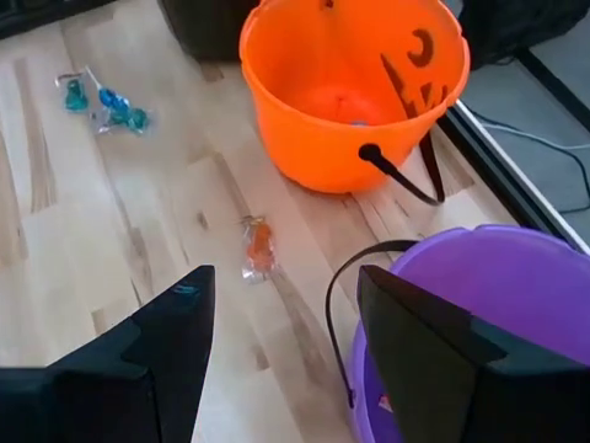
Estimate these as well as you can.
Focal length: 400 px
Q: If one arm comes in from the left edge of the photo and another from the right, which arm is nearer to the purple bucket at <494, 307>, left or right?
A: right
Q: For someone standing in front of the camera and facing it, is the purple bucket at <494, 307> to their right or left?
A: left
